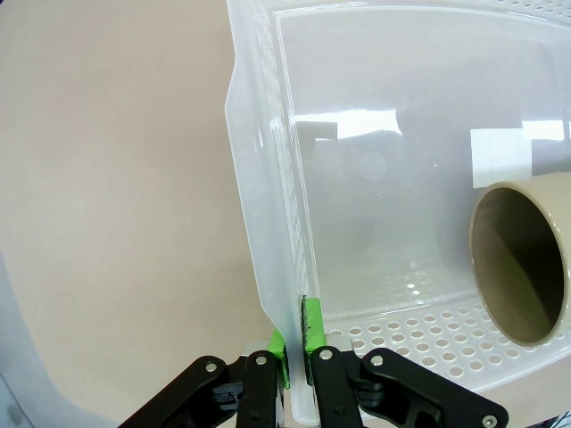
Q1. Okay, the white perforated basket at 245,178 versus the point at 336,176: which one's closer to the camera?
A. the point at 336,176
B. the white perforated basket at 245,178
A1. B

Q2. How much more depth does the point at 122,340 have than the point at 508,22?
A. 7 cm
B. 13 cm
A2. B

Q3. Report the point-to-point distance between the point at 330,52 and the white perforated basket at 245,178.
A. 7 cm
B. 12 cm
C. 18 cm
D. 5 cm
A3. B

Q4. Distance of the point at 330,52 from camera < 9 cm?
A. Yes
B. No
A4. B

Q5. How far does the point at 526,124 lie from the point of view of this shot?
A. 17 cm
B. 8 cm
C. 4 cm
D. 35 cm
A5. A

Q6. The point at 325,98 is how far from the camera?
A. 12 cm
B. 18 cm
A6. B

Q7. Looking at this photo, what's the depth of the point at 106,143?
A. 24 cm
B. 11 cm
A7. A

